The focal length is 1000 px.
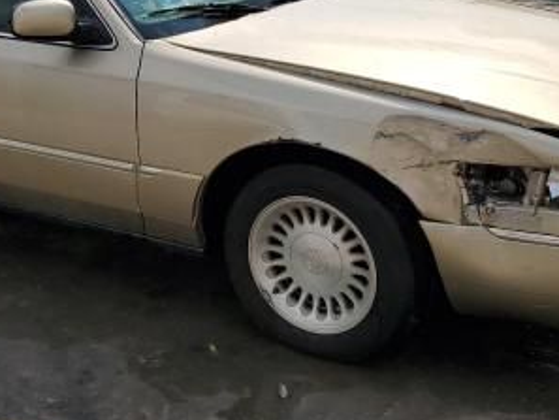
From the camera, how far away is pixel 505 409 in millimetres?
3353

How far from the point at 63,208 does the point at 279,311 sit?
1.02 metres

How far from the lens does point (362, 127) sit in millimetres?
3195

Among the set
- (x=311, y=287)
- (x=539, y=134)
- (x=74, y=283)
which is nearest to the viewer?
(x=539, y=134)

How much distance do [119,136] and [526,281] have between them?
153 cm

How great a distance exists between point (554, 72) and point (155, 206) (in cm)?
149

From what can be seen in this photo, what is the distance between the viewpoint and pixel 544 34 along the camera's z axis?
3.88 metres

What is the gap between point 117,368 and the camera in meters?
3.61

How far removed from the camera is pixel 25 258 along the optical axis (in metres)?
4.54

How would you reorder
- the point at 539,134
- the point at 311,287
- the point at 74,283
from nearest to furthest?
the point at 539,134 → the point at 311,287 → the point at 74,283

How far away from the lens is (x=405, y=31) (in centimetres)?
376

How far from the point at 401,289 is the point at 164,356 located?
942mm

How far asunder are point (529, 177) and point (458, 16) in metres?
1.22

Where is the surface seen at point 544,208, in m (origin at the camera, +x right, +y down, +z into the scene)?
(0.79, -0.01, 3.06)

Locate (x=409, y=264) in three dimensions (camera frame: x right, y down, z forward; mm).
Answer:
(415, 173, 3283)

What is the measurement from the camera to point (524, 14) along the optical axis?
424 centimetres

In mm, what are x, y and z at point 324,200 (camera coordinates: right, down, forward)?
(149, -33, 3366)

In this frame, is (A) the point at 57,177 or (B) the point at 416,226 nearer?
(B) the point at 416,226

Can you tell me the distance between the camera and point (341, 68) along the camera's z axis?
3336 mm

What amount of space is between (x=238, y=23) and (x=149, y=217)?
81cm

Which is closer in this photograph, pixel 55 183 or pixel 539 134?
pixel 539 134

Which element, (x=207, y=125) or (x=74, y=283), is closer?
(x=207, y=125)

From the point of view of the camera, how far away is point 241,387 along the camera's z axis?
348cm
